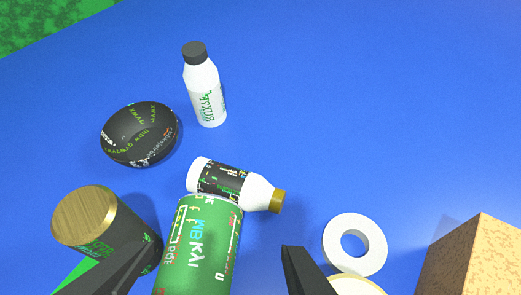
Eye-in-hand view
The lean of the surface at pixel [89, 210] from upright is 90 degrees.
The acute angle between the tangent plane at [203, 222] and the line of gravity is 81 degrees.
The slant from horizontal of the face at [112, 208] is 45 degrees.
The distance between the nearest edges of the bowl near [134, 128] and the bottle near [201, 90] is 2.9cm.
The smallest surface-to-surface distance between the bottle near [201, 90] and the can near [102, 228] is 16.9cm.
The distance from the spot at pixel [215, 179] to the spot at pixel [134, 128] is 17.5cm.
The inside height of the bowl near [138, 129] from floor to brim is 3.7cm.
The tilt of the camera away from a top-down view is 34 degrees.
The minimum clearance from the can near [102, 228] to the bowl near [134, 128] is 7.5cm.
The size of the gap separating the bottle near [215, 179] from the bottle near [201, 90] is 7.1cm.
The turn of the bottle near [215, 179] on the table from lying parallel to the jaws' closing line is 20 degrees.
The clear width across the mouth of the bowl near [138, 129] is 10.1cm.
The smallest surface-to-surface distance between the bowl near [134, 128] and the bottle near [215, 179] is 4.5cm.
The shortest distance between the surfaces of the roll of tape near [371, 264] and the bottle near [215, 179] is 5.5cm.
